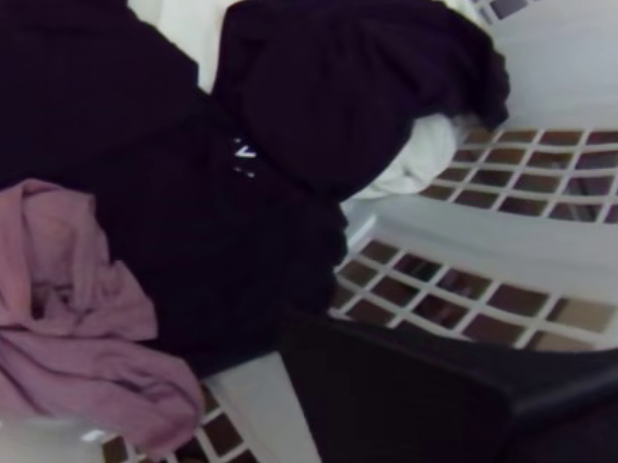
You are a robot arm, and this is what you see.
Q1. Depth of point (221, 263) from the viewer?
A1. Approximately 24.0 centimetres.

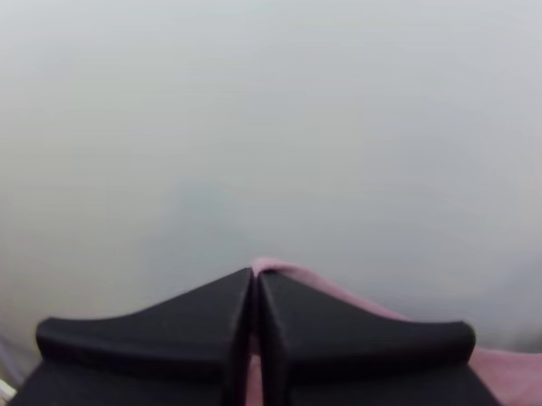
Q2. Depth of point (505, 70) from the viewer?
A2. Approximately 31.5 centimetres.

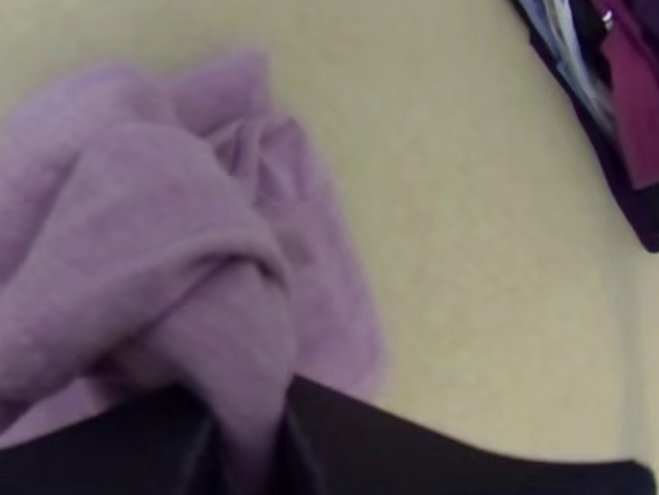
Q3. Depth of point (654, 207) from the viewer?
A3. Approximately 45.3 centimetres.

